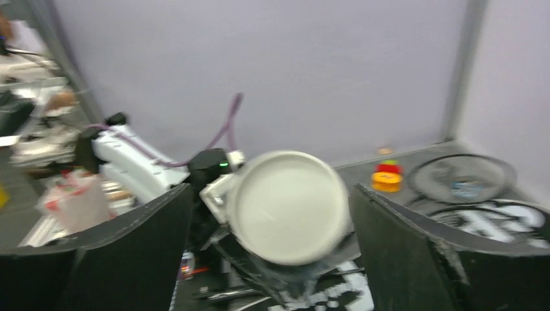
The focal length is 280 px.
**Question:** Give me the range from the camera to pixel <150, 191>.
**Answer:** About 52.1 cm

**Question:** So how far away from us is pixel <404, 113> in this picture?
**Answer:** About 85.5 cm

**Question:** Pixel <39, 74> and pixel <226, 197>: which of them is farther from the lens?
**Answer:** Pixel <39, 74>

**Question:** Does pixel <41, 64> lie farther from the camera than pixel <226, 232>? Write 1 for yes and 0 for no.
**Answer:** 1

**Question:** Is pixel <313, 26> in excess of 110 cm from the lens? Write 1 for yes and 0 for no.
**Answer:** 0

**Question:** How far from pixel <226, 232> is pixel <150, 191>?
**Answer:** About 24.3 cm

